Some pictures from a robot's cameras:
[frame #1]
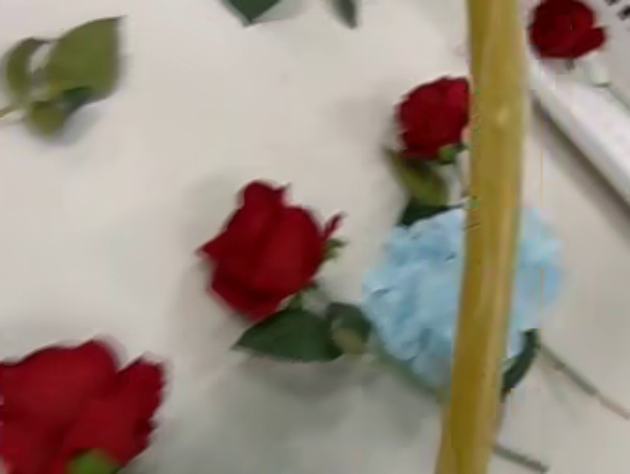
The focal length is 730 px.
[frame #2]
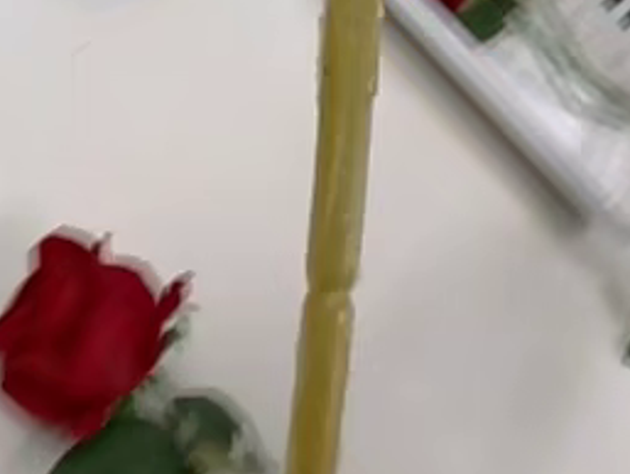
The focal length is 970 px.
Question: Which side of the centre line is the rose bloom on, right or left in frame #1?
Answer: right

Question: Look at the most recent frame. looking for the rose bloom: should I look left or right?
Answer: left

